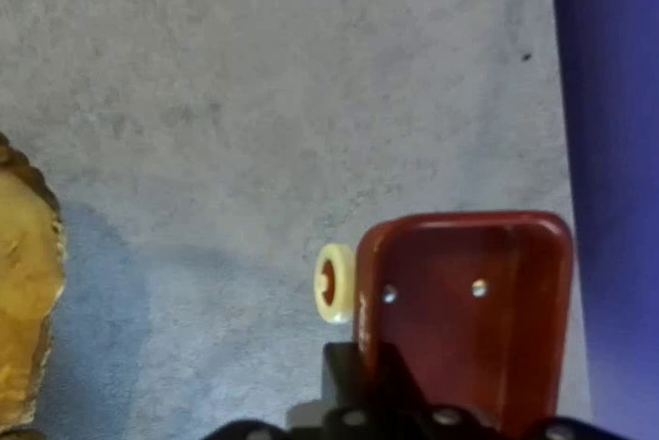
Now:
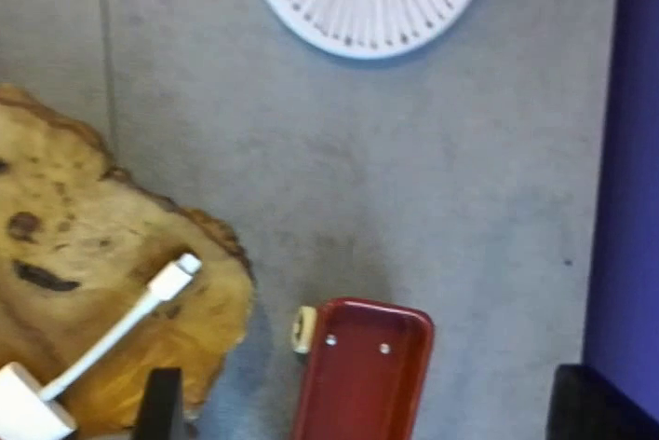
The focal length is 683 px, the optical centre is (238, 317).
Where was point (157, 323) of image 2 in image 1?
out of view
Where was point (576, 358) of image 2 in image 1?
[560, 191]
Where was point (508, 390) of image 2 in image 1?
hidden
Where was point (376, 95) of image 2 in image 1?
out of view
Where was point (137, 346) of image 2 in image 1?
out of view
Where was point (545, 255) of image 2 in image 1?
[489, 60]
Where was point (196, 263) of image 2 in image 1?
out of view
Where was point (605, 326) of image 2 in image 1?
[589, 139]
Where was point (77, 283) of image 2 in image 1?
out of view
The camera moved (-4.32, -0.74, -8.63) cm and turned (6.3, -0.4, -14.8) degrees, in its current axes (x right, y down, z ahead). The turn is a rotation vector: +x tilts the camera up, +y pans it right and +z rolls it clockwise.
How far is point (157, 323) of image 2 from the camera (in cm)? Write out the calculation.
Match in image 1: out of view, so can't triangulate
Estimated depth ≈ 26.7 cm
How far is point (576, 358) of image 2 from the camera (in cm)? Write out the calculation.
Match in image 1: (560, 191)
Lens distortion: small
With the camera's turn undone = (560, 191) rotated by (-6.3, 0.4, 14.8) degrees = (575, 352)
Disparity in y = 352 - 358 = -6 px, too small to triangulate
Estimated depth ≈ 33.9 cm
